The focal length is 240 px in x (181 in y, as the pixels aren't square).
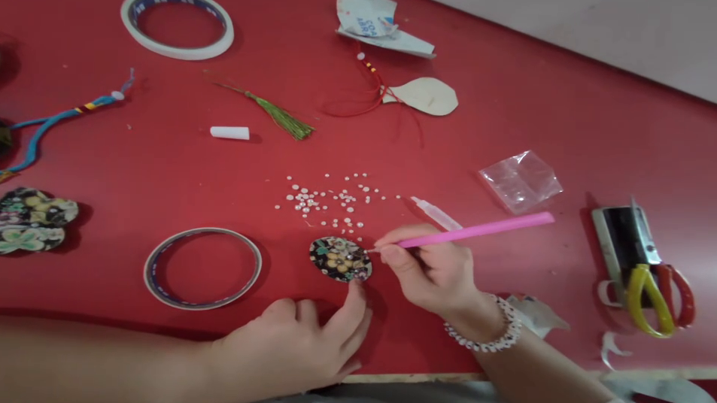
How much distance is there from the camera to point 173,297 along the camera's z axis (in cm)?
15.7

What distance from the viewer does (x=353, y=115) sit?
0.888 feet

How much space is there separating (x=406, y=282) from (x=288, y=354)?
0.102 metres

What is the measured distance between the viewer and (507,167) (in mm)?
326

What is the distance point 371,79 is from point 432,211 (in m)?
0.205

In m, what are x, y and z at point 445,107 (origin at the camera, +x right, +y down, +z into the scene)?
(0.100, -0.145, 0.320)

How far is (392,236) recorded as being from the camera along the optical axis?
184 mm

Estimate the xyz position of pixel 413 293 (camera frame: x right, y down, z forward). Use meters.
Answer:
(0.041, 0.093, 0.177)

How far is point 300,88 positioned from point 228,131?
0.100m

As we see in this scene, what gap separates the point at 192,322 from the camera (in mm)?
157

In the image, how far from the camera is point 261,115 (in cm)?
23.1

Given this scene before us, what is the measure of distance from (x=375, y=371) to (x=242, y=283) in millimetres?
164

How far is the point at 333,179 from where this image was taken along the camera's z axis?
0.239 metres

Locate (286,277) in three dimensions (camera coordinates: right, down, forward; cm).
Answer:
(-6.3, 8.8, 19.2)

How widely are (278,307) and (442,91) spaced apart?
0.360 metres

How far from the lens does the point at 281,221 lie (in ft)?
0.678

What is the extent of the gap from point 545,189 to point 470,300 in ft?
0.768

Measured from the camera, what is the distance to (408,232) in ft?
0.594
